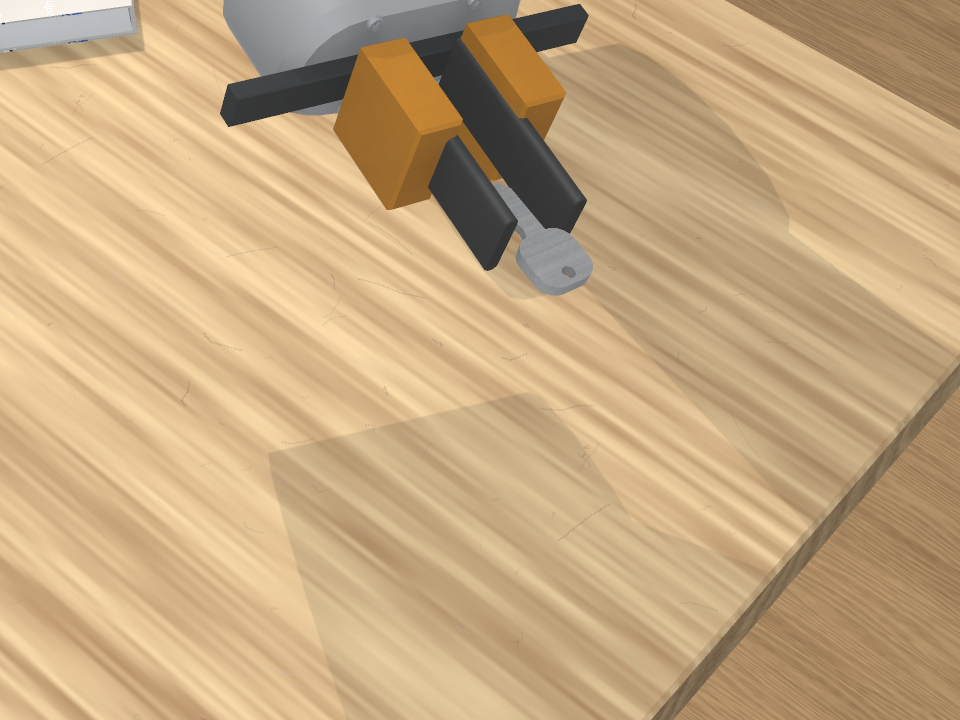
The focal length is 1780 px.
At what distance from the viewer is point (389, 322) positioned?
2.205ft

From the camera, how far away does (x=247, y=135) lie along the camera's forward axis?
72.9cm

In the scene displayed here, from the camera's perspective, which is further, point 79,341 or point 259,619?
point 79,341

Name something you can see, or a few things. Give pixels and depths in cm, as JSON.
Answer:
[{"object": "key", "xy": [546, 251], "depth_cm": 48.1}]

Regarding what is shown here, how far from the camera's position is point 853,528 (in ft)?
5.274

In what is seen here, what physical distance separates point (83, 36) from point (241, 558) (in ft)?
0.884

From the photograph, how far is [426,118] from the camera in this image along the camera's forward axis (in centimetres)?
47.6

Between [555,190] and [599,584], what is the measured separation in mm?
171

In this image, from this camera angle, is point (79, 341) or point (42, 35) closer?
point (79, 341)

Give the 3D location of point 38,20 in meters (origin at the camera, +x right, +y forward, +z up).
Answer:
(-0.186, 0.749, 0.143)

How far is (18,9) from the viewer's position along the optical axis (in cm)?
74.9

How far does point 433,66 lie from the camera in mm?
514

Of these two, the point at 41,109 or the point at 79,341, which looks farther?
the point at 41,109

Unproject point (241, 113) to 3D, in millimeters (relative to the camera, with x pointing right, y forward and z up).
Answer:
(-64, 481, 67)

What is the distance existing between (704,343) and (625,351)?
0.098 feet

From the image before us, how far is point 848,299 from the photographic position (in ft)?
2.229

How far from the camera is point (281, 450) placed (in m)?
0.638
